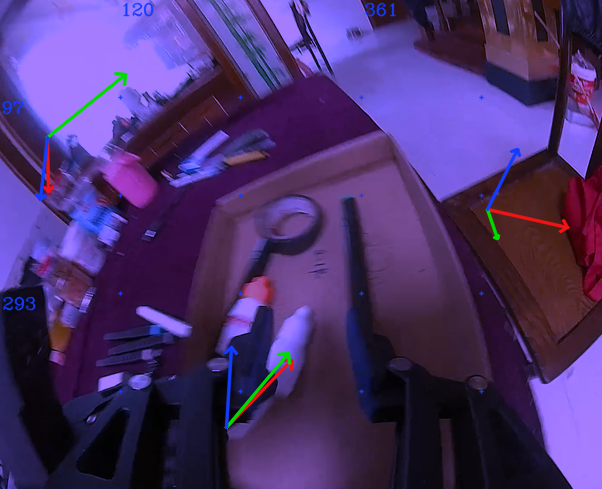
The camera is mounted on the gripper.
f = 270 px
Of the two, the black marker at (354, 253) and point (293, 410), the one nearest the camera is point (293, 410).
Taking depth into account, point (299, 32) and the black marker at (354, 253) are 347 centimeters apart.
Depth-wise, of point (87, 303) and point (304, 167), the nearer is point (304, 167).
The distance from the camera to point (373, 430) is 13 centimeters.
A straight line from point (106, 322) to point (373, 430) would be 45 centimeters long.
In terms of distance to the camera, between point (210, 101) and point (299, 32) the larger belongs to point (299, 32).
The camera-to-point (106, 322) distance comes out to 36 centimeters.
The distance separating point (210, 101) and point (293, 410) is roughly 126 centimeters.
